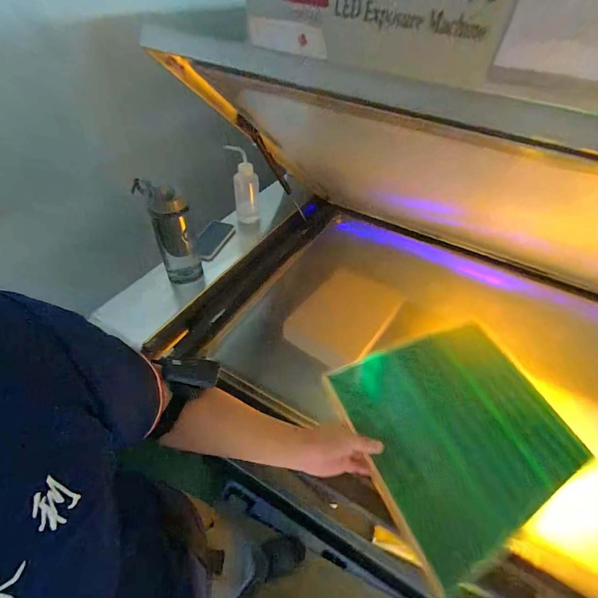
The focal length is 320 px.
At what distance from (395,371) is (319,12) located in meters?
0.776

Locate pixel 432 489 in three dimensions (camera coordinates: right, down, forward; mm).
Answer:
(235, 335, 563)

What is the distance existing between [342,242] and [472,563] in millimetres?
955

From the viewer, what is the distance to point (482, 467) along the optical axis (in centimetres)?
54.9

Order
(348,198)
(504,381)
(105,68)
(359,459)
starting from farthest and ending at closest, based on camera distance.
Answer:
1. (348,198)
2. (105,68)
3. (504,381)
4. (359,459)

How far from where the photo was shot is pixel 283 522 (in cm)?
126.8

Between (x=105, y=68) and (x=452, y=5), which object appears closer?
(x=452, y=5)

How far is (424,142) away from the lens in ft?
3.154

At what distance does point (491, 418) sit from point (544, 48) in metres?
0.677

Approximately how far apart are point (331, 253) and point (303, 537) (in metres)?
1.103

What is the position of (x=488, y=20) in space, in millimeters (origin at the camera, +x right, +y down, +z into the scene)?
(347, -510, 613)

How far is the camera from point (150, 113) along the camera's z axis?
0.911 metres

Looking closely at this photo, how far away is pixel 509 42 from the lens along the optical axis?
2.046 feet

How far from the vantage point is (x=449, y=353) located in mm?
643

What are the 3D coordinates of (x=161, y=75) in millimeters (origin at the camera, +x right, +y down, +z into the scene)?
(-327, -529, 783)

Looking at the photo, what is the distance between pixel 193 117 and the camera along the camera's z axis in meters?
0.881

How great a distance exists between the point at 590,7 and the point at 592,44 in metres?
0.053

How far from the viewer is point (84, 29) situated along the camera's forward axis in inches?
28.62

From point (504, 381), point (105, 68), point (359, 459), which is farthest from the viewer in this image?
point (105, 68)

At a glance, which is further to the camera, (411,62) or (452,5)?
(411,62)

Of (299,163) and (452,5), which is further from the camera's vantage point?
(299,163)

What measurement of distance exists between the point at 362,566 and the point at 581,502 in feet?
2.585

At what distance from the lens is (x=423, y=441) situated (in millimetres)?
613
